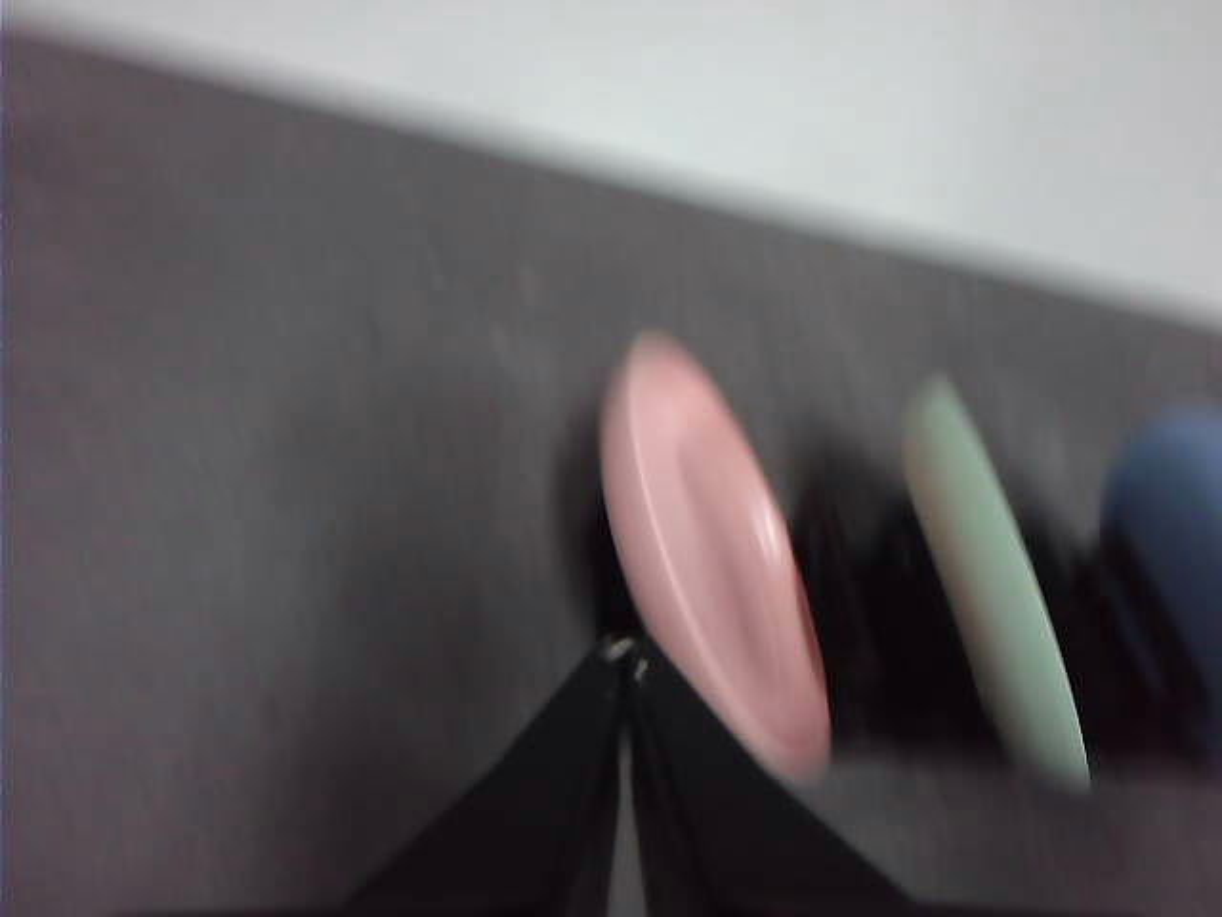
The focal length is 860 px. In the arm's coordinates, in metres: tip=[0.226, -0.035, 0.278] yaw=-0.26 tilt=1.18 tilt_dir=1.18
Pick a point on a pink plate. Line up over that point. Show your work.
Pink plate: at (707, 545)
Spot straight below the gripper: below the image
Gap right in the image ≈ 0.097 m
Gap up in the image ≈ 0.202 m
Image right, in the arm's axes = (cos(yaw), sin(yaw)) = (cos(-0.26), sin(-0.26)) = (0.966, -0.257)
Image up, in the arm's axes = (-sin(yaw), cos(yaw)) = (0.257, 0.966)
Move = gap right × image right + gap up × image up = 0.097 × (0.966, -0.257) + 0.202 × (0.257, 0.966) = (0.146, 0.170) m
New position = tip + move = (0.226, -0.035) + (0.146, 0.170) = (0.372, 0.135) m
Distance to move = √(0.146² + 0.170²) = 0.224 m
Lined up before the move (within 0.02 m)? 0.224 ≥ 0.02, so no
